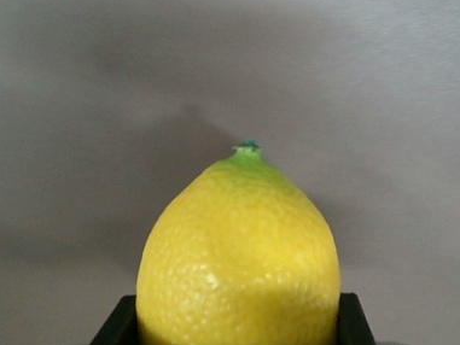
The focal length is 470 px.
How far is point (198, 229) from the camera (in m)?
0.135
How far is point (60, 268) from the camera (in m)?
0.223
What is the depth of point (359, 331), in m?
0.129
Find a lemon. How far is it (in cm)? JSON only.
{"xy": [239, 278], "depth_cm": 12.6}
